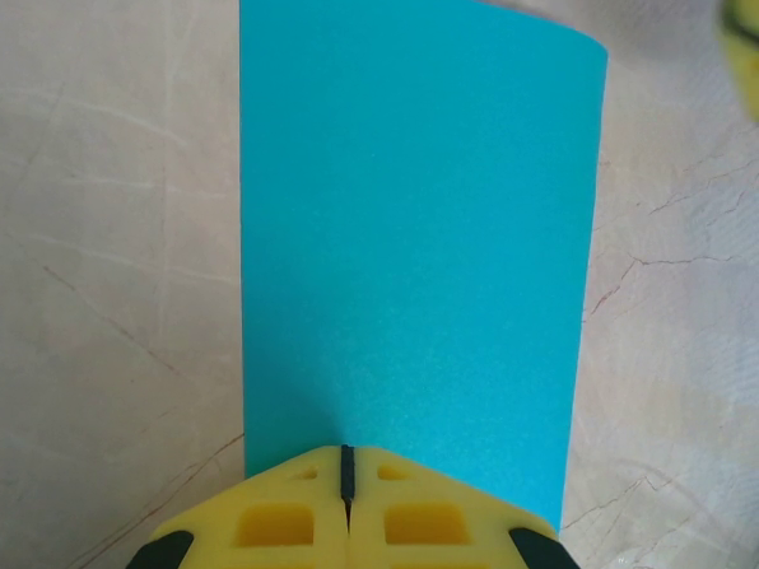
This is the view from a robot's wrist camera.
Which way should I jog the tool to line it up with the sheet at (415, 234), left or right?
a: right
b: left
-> a: right
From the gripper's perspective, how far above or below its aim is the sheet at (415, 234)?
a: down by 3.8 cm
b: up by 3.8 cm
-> b: up by 3.8 cm
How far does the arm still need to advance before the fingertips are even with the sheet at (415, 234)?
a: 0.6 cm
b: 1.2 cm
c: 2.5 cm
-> c: 2.5 cm
